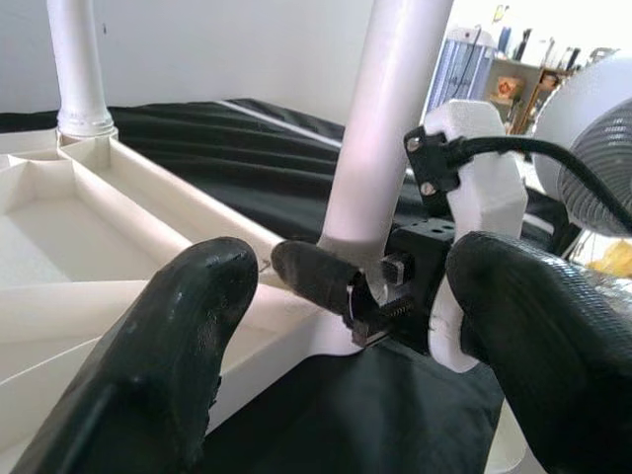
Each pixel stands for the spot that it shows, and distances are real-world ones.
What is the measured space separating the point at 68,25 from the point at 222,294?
0.383m

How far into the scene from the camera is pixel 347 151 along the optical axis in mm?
212

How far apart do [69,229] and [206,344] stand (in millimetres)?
277

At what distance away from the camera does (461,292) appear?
9.6 centimetres

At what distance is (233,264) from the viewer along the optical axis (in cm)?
8.6

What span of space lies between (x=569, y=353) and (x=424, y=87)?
0.155 m

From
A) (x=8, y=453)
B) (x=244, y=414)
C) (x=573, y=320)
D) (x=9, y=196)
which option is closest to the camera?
(x=573, y=320)

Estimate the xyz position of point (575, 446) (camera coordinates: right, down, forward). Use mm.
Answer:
(39, 32, 62)

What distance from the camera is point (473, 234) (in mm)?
97

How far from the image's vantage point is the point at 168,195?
0.329m

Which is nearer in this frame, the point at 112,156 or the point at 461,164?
the point at 461,164

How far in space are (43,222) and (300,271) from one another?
0.216 metres

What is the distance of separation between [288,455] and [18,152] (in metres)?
0.319

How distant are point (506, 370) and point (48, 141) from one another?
41.0 cm

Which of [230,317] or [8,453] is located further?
[8,453]

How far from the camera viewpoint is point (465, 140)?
15.4 cm

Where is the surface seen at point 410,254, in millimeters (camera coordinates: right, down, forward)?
(39, 7, 179)

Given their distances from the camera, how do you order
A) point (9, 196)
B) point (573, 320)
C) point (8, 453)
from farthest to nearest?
point (9, 196) → point (8, 453) → point (573, 320)

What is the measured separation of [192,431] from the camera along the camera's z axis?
6.4 cm

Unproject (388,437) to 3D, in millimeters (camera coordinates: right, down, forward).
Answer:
(34, 102, 207)

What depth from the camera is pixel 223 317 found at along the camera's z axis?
8.0 cm

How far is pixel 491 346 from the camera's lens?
3.24 inches

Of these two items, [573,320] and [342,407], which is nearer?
[573,320]
